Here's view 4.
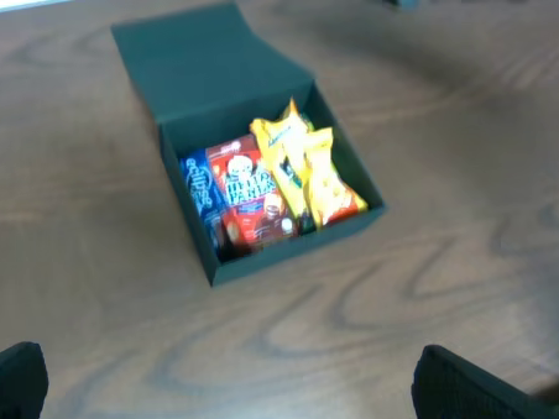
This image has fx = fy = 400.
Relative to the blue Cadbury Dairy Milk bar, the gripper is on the right.
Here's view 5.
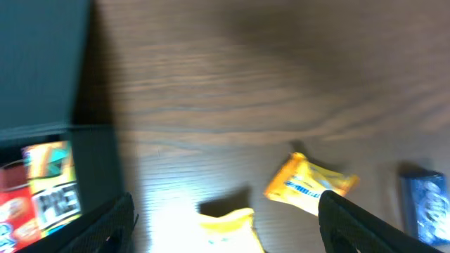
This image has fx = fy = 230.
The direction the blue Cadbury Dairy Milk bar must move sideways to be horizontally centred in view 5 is left.
